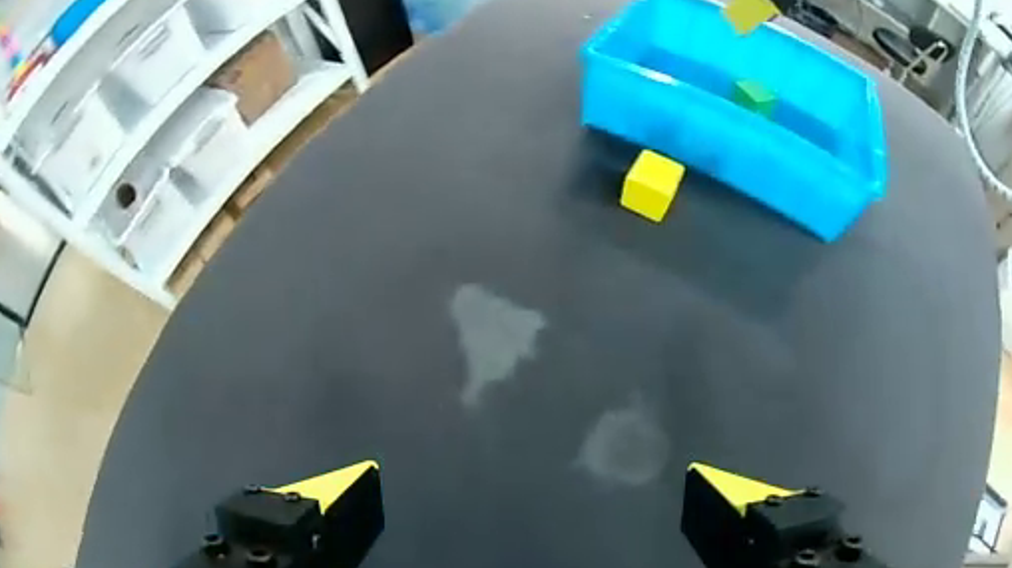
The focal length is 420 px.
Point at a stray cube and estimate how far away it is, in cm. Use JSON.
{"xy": [652, 184], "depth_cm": 24.7}
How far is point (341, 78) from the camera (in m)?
1.27
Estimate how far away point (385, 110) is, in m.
0.33
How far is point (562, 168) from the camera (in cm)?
29.2
